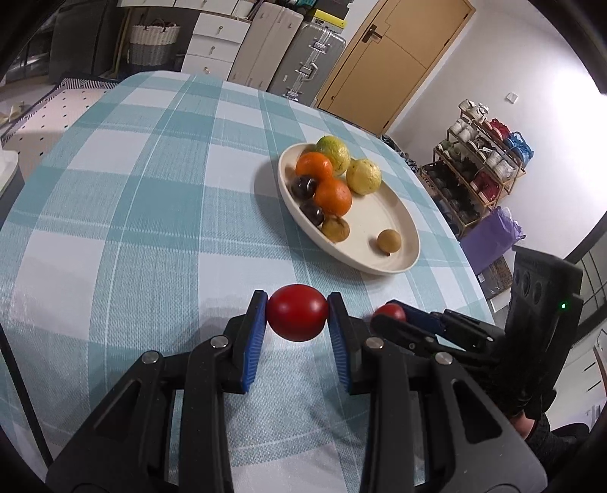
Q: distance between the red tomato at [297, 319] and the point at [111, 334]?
About 0.13 m.

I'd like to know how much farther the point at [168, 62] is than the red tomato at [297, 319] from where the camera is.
1.07 m more distance.

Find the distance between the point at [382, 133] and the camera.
2.74 m, roughly.

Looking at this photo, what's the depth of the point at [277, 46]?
Approximately 1.22 m.

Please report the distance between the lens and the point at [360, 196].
Estimated at 0.34 m.

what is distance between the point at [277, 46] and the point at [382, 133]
roughly 1.98 m

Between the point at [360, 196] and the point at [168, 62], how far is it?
Straight line: 1.86 m.

